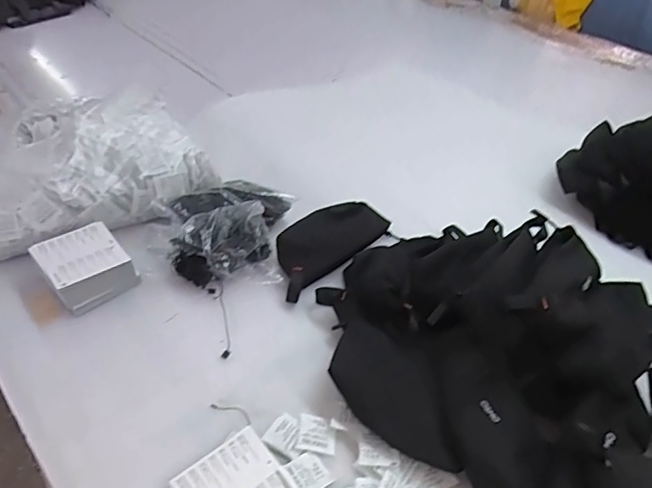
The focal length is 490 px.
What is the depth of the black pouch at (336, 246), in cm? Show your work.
Edges: (286, 300), (389, 221)
Real size ≈ 19.1 cm
Size in the image = √((389 - 286)² + (300 - 221)²) = 130 px
Depth = focal length × real size / size in the image = 490 × 19.1 / 130 = 72.0 cm
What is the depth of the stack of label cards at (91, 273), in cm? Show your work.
Edges: (50, 285), (121, 245)
Real size ≈ 10.5 cm
Size in the image = √((121 - 50)² + (285 - 245)²) = 81 px
Depth = focal length × real size / size in the image = 490 × 10.5 / 81 = 63.5 cm
